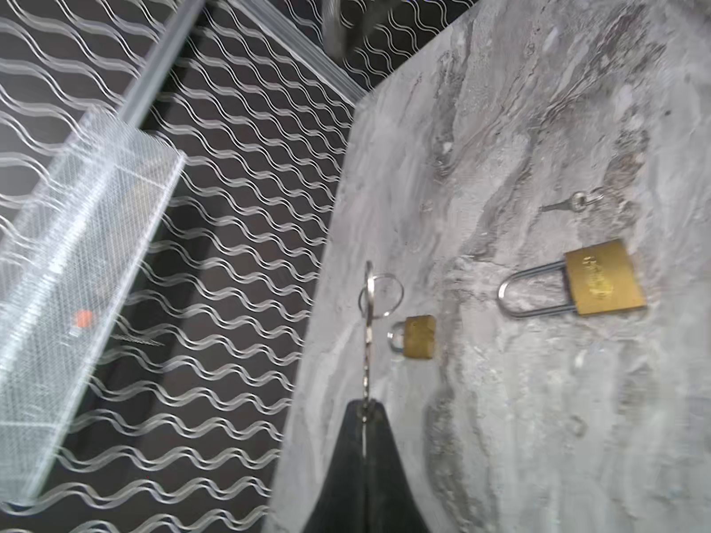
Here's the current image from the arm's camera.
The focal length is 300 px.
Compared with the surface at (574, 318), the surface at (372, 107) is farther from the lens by 17.6 inches.
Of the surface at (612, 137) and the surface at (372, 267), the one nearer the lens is the surface at (612, 137).
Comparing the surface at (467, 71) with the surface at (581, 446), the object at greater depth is the surface at (467, 71).
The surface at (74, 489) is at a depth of 17.0 inches.
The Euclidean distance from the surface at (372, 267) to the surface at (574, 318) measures 11.7 inches.
